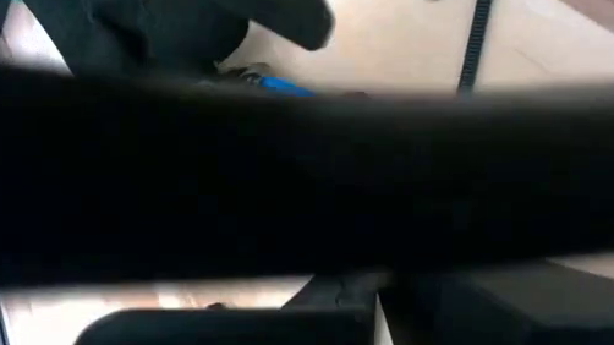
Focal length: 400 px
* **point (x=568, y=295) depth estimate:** 4.6 centimetres
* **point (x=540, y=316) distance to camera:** 4.0 centimetres
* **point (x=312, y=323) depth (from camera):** 3.5 centimetres
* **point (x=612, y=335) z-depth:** 3.6 centimetres
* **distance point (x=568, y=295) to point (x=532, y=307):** 0.7 centimetres
